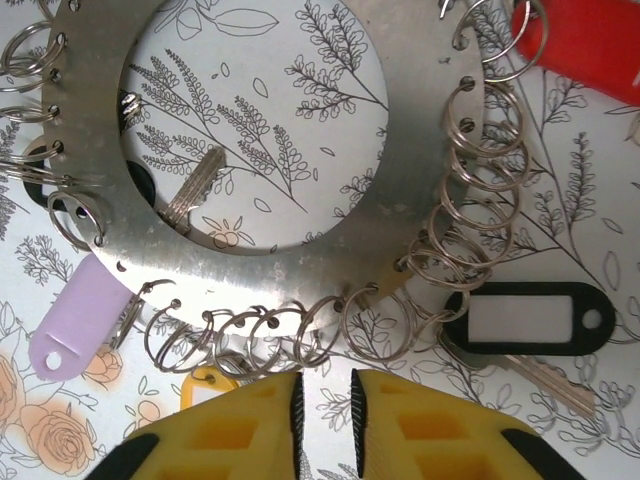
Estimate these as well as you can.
Suppose someone pokes the grey metal plate @ column 423, row 67 so it slides left in the picture; does it go away from the centre or toward the centre of the frame?
=> toward the centre
Reading the photo right to left like a line of Arabic text, do you come to the bare key @ column 576, row 397 after or before the photo's centre?
=> before
Sweeping upward from the bottom border of the picture, would the bare key @ column 576, row 397 be reached before the red tag @ column 592, row 49?
=> yes
